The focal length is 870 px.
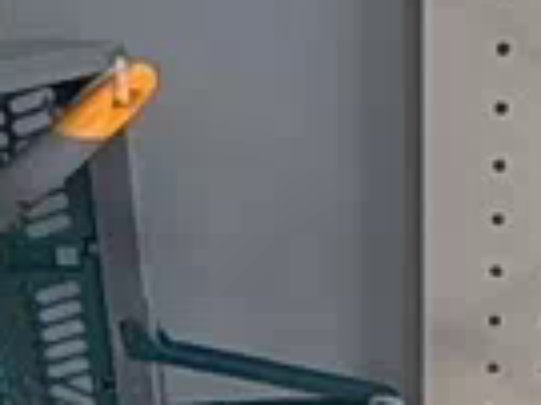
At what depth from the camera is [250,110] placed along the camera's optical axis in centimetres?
50.0

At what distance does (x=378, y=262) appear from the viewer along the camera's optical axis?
0.504 m

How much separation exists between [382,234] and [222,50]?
0.134 metres

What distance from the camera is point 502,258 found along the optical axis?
17.53 inches

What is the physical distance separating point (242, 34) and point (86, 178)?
0.487 feet

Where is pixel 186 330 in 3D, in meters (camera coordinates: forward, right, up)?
(0.559, -0.050, -0.081)

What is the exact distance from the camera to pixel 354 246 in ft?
1.660

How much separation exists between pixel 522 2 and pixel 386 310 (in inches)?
7.80

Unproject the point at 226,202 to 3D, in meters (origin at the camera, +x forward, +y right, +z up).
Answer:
(0.522, -0.023, -0.001)

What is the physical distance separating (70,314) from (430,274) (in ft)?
0.600

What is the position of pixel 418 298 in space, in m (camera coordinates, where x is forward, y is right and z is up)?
(0.503, 0.088, -0.057)

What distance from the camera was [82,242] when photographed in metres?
0.386

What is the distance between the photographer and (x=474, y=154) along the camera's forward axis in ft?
1.424

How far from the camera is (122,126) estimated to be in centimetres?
36.6

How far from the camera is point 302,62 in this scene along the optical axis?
1.579 feet

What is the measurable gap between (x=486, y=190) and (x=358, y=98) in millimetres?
89

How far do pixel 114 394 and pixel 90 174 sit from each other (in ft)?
0.331

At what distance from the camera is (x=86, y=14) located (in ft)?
1.674
